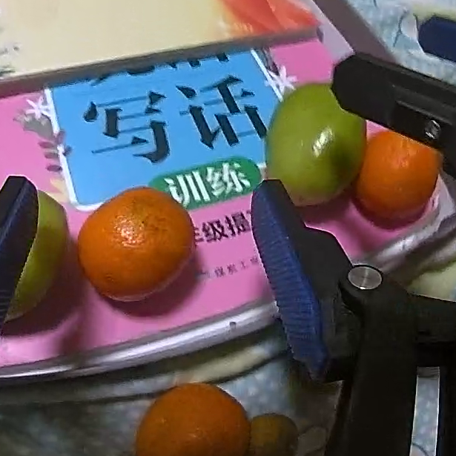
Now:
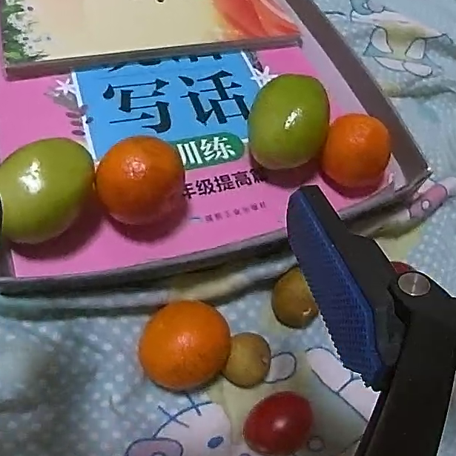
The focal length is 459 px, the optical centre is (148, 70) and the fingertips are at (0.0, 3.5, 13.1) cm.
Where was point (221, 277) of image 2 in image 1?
[234, 353]
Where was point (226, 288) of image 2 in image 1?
[240, 365]
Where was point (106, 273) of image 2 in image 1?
[91, 356]
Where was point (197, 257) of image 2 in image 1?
[205, 328]
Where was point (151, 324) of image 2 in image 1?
[150, 411]
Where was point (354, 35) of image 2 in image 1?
[381, 24]
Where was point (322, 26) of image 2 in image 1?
[345, 13]
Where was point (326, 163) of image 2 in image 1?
[363, 191]
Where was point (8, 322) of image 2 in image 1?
out of view
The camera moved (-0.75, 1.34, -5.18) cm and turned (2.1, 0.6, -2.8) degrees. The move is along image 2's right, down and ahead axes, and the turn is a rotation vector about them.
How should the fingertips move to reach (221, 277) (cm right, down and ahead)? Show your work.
Same point in image 1: (234, 353)
Lens distortion: too large to triangulate
Estimated depth ≈ 18.1 cm
Right of the camera ≈ 3.1 cm
Down from the camera ≈ 8.9 cm
From the fingertips = (right, down, depth) - fingertips = (3.1, 8.9, 18.1) - (0.0, 3.5, 13.1) = (3.1, 5.4, 5.0) cm
If I closed now, would that point be between the fingertips? no
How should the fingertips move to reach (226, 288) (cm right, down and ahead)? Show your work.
Same point in image 1: (240, 365)
Lens distortion: too large to triangulate
Estimated depth ≈ 17.9 cm
Right of the camera ≈ 3.3 cm
Down from the camera ≈ 9.4 cm
From the fingertips = (right, down, depth) - fingertips = (3.3, 9.4, 17.9) - (0.0, 3.5, 13.1) = (3.3, 5.9, 4.8) cm
If I closed now, would that point be between the fingertips? no
